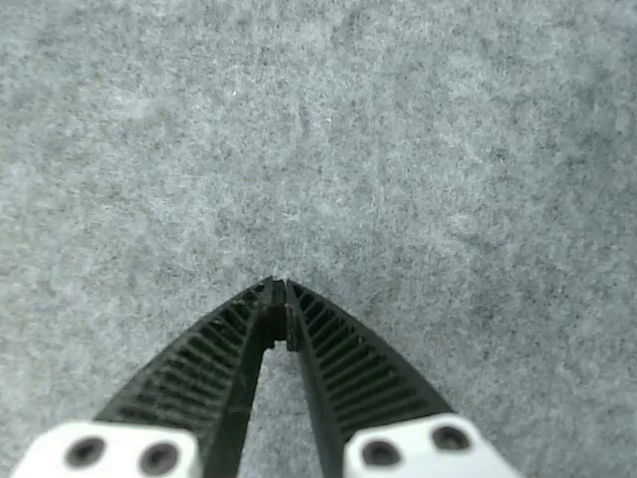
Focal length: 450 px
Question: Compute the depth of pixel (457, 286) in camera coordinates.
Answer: Approximately 141 mm.

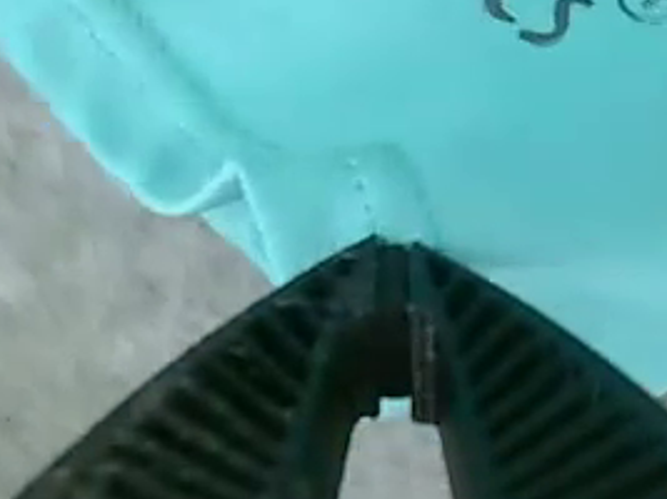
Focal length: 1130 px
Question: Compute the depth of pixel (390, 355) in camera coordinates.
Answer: Approximately 127 mm.

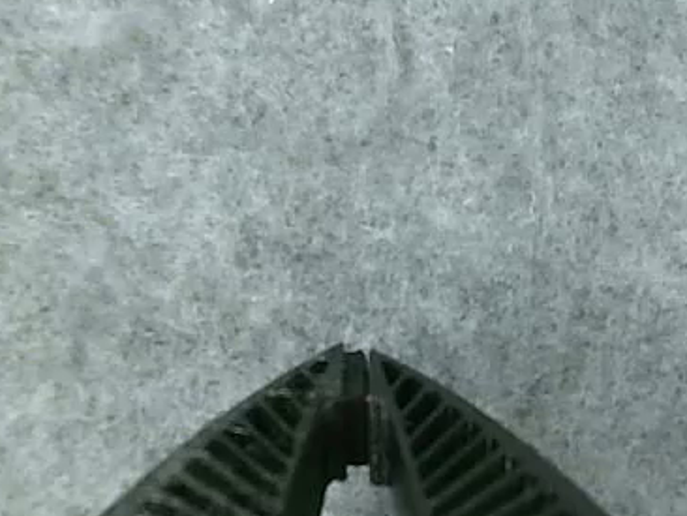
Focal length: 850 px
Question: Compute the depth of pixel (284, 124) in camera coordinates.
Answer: Approximately 143 mm.

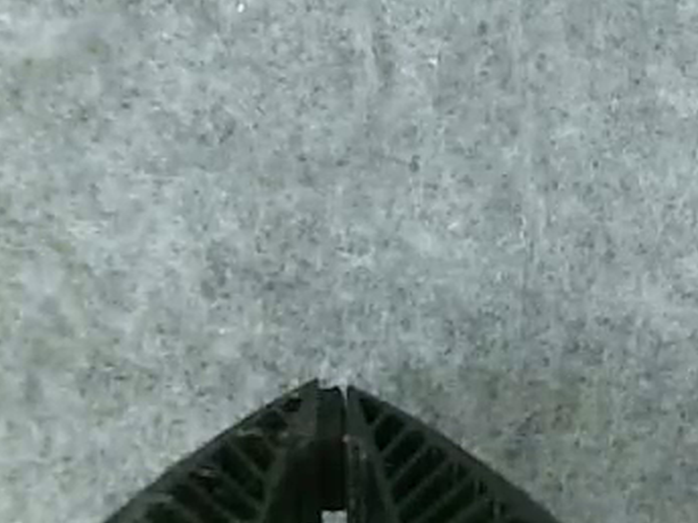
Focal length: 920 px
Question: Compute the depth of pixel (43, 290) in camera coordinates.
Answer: Approximately 142 mm.

